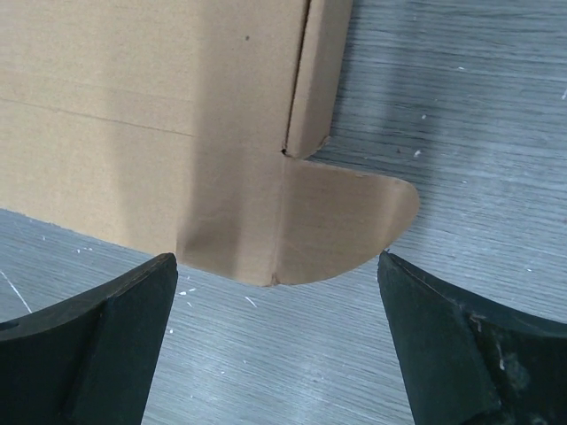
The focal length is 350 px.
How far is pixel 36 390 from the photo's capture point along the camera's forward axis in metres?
0.066

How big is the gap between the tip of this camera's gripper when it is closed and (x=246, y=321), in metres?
0.106

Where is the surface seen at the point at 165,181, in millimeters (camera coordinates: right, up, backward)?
(-46, 14, -140)

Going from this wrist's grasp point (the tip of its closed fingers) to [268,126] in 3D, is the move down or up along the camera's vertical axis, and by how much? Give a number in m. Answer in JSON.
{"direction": "up", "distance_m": 0.050}

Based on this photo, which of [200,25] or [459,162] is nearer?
[200,25]

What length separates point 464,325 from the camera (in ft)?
0.260

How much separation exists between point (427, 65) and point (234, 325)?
0.640 ft

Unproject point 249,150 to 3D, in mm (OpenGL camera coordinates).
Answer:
(-11, 24, -129)

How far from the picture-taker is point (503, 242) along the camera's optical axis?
17.3 cm

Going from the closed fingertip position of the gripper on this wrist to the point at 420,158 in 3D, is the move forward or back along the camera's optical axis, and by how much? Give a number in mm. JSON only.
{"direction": "forward", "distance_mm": 24}

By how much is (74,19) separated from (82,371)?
0.431ft

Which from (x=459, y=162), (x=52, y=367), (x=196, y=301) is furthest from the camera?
(x=196, y=301)

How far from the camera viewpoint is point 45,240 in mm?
275

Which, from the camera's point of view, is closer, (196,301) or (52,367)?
(52,367)

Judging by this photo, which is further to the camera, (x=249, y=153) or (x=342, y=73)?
(x=342, y=73)

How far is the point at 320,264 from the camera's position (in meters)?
0.134

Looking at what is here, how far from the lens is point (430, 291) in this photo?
9.8 cm

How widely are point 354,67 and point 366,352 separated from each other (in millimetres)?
166

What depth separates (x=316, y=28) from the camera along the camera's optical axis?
116 mm

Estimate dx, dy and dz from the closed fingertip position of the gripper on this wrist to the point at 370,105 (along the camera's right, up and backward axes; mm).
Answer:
(48, 73, -23)

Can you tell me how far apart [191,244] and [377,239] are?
0.245 feet

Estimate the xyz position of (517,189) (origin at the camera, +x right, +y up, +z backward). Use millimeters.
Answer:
(114, 13, -164)

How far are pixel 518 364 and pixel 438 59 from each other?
0.141 metres

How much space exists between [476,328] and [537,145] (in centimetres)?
12.4

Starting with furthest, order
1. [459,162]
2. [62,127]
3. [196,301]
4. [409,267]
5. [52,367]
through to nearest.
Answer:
[196,301] > [459,162] > [62,127] > [409,267] > [52,367]

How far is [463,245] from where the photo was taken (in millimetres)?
179

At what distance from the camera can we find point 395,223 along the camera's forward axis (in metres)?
0.126
